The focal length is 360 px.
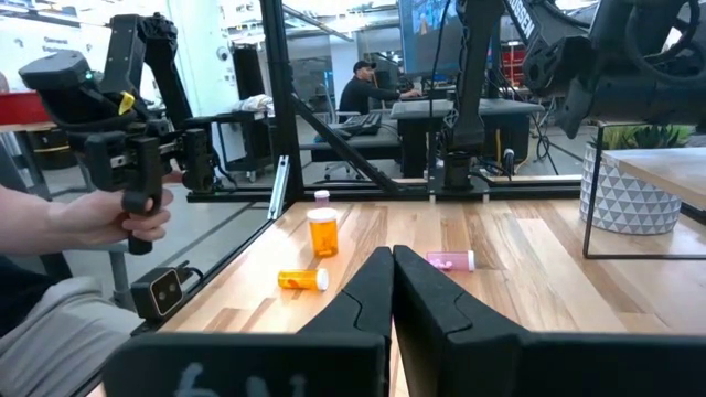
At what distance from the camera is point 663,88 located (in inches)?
12.87

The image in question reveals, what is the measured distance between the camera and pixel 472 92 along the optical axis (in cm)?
65.1

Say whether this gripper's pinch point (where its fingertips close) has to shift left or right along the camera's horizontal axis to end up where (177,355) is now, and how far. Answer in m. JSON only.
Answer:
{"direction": "left", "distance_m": 0.028}

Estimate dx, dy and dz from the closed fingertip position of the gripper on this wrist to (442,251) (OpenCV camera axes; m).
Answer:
(0.114, 0.062, 0.432)

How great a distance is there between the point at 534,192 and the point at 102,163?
2.365 feet

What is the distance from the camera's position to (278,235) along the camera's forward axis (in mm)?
651

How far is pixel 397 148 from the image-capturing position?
1205 millimetres

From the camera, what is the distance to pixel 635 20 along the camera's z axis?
1.001 ft

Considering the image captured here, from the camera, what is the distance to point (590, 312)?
15.01 inches

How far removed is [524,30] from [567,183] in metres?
0.430

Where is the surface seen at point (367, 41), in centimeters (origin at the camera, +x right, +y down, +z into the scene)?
(8.3, -166.6, 379.1)

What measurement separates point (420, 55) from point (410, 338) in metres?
1.438

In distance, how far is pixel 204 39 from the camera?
3.927 meters

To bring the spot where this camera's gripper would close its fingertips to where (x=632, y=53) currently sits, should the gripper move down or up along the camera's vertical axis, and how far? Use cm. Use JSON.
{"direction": "up", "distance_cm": 14.7}

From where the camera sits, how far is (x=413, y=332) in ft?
0.259

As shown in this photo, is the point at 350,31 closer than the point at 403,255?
No

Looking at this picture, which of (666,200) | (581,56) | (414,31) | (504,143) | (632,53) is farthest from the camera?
(414,31)

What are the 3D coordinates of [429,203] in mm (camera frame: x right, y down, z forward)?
(147, 10, 757)

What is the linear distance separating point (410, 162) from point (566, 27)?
793 mm

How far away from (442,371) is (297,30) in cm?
419.1

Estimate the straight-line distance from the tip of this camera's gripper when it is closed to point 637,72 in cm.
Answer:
35.7

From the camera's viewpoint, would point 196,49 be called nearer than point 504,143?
No

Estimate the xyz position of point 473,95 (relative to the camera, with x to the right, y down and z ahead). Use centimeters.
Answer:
(20.8, -18.9, 65.4)

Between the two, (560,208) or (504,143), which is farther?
(504,143)

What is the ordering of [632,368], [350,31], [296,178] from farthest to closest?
[350,31] > [296,178] > [632,368]

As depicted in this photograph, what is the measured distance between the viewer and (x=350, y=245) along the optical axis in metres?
0.587

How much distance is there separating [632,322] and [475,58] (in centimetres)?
45.6
